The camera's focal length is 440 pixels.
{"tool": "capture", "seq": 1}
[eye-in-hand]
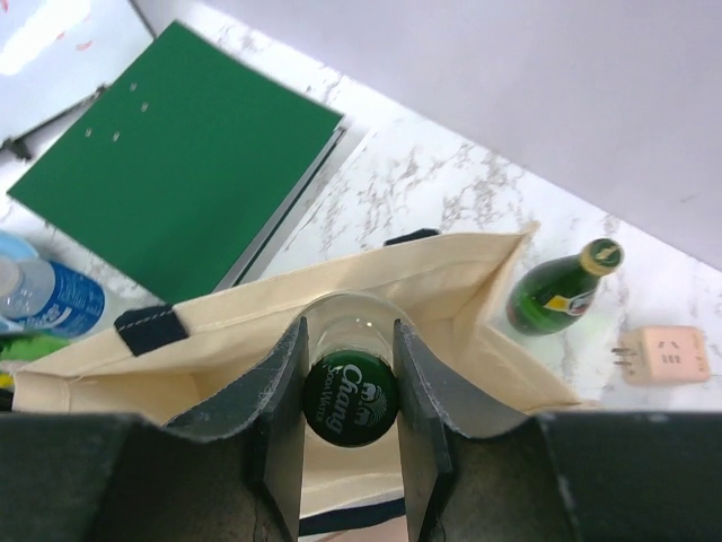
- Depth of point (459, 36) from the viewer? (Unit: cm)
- Its depth is about 47.5cm.
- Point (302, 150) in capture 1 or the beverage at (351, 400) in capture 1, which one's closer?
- The beverage at (351, 400) in capture 1 is closest.
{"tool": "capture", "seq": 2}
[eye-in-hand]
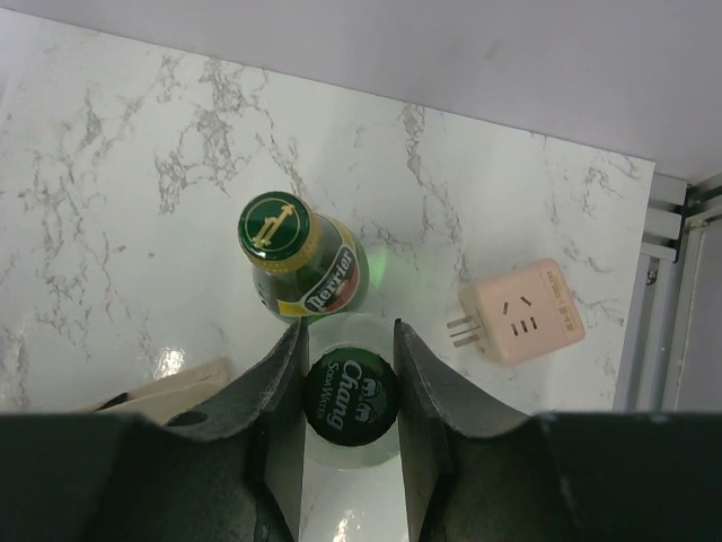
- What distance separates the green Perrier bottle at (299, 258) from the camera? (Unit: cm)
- Depth: 15.5cm.
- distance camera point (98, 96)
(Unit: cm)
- I'd say 36.1cm.
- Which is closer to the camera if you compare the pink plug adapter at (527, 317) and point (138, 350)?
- The pink plug adapter at (527, 317), by the look of it.
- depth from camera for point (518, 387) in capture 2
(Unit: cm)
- Looks like 32.4cm.
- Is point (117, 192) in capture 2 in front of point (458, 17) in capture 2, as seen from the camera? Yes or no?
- no
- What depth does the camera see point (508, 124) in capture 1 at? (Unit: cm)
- Point (508, 124) in capture 1 sits about 53.9cm away.
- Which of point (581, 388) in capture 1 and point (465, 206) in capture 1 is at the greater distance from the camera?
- Point (465, 206) in capture 1 lies farther out.
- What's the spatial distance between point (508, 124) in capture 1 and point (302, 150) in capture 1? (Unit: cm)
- Best guess: 25.5cm.
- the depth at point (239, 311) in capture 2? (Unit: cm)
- It's about 33.5cm away.
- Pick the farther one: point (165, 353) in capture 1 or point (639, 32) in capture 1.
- I'd go with point (639, 32) in capture 1.
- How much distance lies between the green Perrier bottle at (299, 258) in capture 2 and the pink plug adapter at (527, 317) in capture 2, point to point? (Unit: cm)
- 17.6cm
